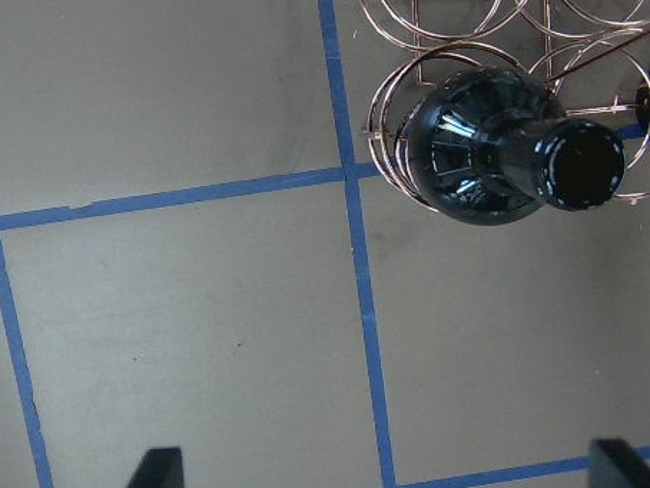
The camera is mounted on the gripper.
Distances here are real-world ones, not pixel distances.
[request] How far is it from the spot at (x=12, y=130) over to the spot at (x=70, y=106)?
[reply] 4.2 cm.
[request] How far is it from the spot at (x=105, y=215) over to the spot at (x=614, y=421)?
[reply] 39.2 cm.
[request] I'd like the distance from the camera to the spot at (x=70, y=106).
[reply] 43.3 cm.
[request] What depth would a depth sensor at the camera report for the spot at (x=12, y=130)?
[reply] 43.6 cm.
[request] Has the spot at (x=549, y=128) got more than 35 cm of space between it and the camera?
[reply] No.
